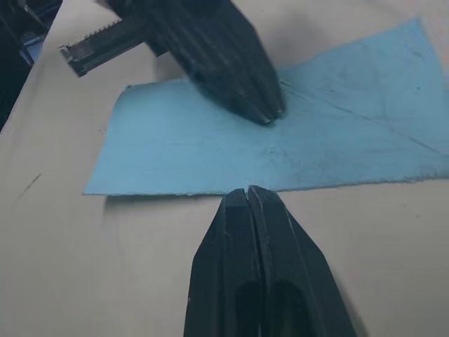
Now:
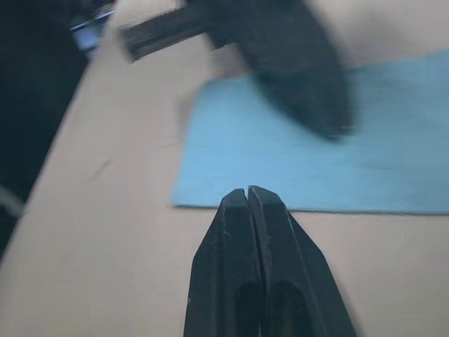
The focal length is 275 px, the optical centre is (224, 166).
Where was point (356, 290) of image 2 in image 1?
hidden
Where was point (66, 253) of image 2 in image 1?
[12, 263]
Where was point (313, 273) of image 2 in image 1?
on the gripper
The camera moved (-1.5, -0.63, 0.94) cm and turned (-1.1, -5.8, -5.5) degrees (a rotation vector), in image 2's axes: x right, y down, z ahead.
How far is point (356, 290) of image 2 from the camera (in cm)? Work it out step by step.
Match in image 1: hidden, so can't triangulate
Depth ≈ 7.9 cm
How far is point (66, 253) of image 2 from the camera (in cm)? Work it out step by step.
Match in image 1: (12, 263)
Lens distortion: too large to triangulate
Depth ≈ 11.9 cm
